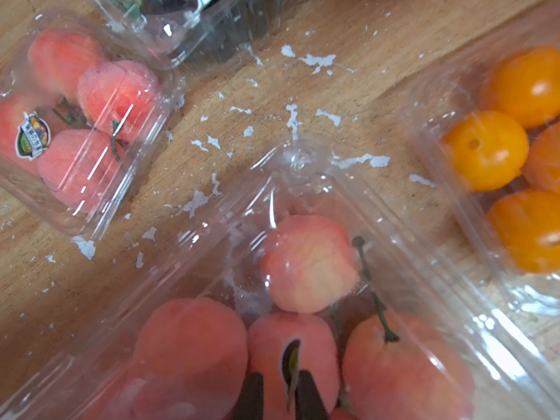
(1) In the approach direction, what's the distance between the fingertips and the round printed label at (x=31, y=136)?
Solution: 9.8 centimetres
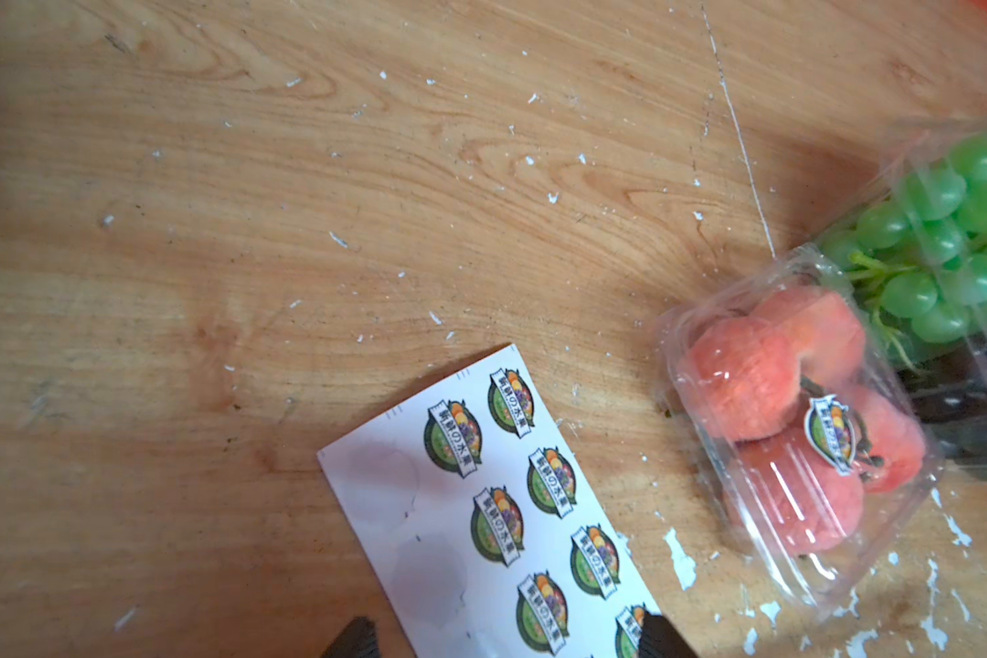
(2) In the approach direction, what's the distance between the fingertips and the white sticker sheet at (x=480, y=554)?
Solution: 4.0 centimetres
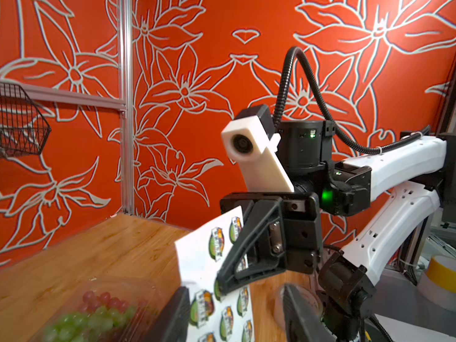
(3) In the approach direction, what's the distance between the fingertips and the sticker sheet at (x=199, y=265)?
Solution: 3.5 centimetres
